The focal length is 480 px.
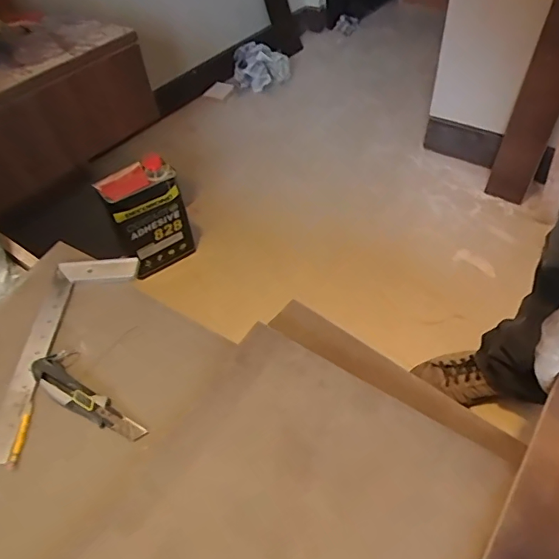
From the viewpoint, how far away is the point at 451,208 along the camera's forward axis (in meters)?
1.314

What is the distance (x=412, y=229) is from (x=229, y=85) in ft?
3.424

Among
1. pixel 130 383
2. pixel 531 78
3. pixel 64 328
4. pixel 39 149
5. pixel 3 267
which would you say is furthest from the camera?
pixel 531 78

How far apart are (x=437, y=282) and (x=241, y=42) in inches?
48.82

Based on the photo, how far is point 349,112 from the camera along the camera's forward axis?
186.2cm

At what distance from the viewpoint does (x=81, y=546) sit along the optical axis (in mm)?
469

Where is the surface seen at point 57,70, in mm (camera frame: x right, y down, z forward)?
(-422, -396, 913)

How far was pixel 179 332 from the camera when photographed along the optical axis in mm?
661

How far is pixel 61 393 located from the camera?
60.4 cm

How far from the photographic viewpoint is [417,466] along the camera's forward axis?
494 millimetres

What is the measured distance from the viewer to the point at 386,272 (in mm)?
1197

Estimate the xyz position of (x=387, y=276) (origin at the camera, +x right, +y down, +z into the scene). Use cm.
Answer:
(26.7, -0.8, 118.9)

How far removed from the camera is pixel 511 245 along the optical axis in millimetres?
1166

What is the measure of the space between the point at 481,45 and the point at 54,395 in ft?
4.043

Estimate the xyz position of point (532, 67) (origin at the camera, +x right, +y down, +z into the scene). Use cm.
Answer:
(57.8, -48.3, 109.8)

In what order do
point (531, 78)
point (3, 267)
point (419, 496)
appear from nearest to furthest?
1. point (419, 496)
2. point (3, 267)
3. point (531, 78)

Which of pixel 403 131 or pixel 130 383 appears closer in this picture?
pixel 130 383

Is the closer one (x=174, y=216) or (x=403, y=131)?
(x=174, y=216)

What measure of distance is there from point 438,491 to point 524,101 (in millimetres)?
1022

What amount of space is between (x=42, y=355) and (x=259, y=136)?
50.16 inches

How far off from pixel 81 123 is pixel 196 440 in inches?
33.52

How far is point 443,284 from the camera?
3.709 feet

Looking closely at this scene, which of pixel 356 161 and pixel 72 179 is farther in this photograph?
pixel 356 161
